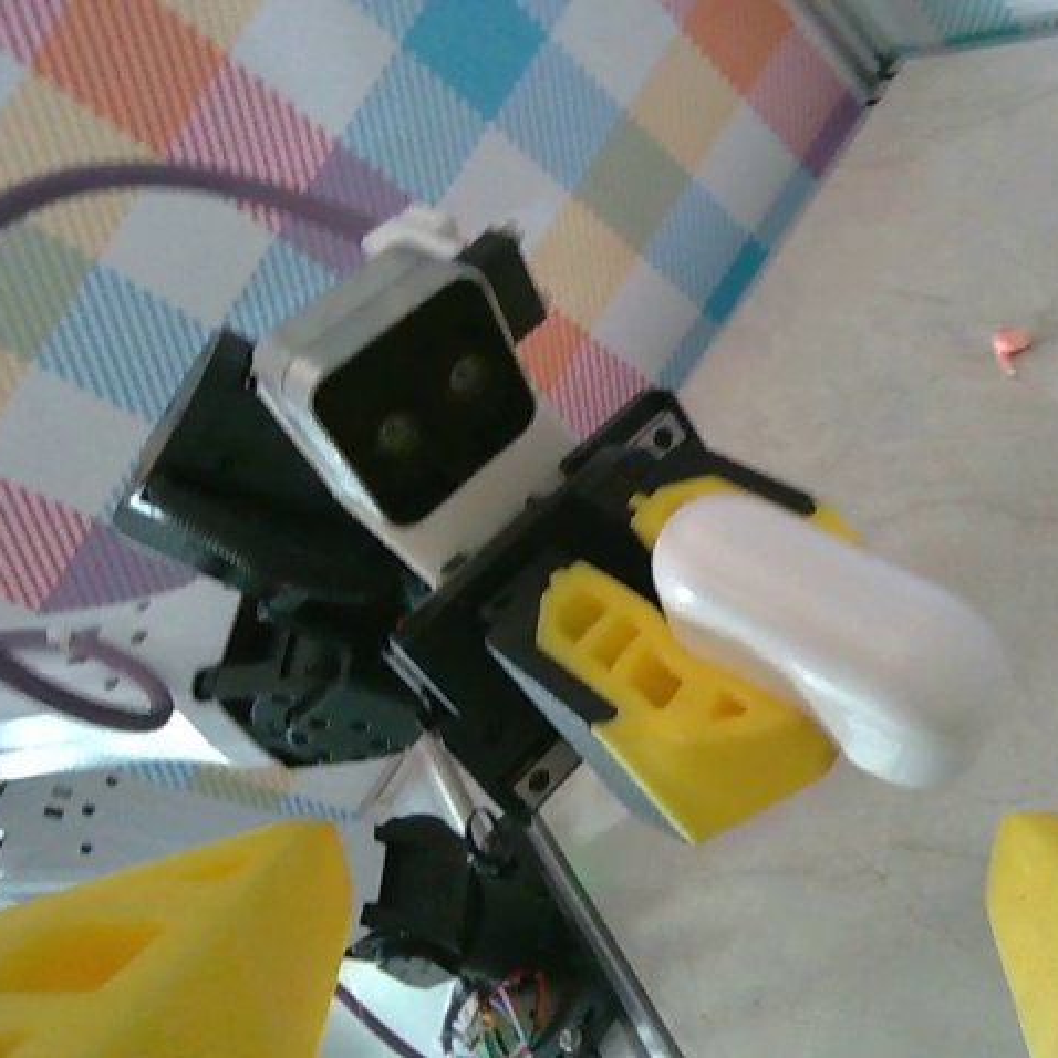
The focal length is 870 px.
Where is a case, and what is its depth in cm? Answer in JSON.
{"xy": [828, 631], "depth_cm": 12.7}
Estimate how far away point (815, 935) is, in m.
0.45
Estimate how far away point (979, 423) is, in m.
0.53
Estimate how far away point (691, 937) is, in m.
0.51
